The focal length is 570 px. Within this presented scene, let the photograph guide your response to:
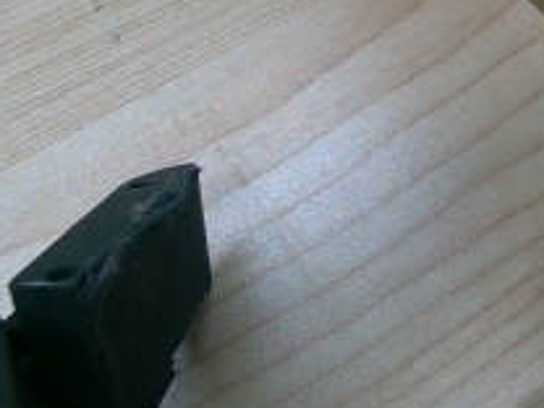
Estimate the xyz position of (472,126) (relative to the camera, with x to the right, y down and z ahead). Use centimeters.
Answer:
(4.0, -1.6, 10.9)

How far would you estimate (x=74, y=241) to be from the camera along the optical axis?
0.073 metres

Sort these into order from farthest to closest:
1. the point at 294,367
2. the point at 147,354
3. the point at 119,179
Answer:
the point at 119,179 > the point at 294,367 > the point at 147,354

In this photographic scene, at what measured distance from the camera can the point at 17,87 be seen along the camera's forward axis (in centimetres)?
13.1

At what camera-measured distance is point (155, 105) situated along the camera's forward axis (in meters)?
0.123

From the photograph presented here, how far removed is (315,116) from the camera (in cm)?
11.6

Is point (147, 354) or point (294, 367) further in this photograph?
point (294, 367)

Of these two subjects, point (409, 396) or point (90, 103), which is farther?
point (90, 103)

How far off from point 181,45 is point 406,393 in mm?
86

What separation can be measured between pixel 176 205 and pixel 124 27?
0.222ft

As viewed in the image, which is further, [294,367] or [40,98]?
[40,98]

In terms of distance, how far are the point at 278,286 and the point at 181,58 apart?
0.056 meters

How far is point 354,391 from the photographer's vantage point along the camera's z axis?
3.61 inches

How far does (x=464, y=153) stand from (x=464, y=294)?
29 mm

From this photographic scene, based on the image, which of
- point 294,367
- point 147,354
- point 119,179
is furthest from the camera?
point 119,179

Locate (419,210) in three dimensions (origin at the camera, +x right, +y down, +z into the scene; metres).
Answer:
(0.028, 0.001, 0.103)

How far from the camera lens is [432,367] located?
91 mm

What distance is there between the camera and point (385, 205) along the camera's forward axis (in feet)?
0.344

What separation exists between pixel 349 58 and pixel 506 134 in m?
0.037

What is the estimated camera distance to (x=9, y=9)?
0.141 metres

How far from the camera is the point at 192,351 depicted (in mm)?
100

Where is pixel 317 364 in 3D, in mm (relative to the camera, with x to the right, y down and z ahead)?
(8, 27, 95)
